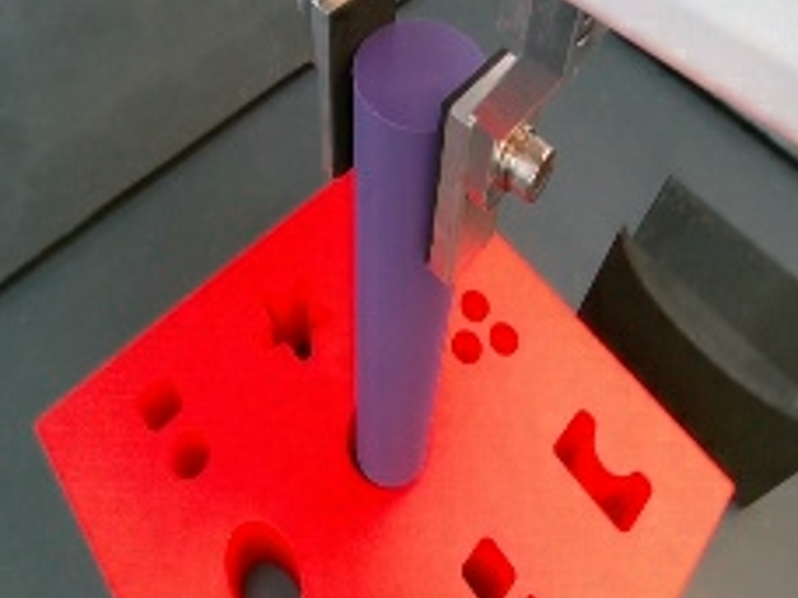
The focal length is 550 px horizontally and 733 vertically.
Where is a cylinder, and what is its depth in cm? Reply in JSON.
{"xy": [404, 75], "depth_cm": 13.1}
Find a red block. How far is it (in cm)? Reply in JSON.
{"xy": [554, 526], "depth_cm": 24.2}
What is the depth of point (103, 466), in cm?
24.1
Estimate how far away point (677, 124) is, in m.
0.440
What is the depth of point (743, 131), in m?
0.441
